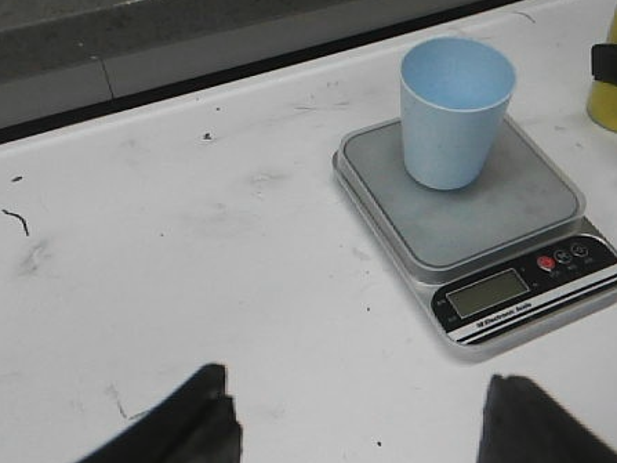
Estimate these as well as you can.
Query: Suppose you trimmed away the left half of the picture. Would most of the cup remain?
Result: yes
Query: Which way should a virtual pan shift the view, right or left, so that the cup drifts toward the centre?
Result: right
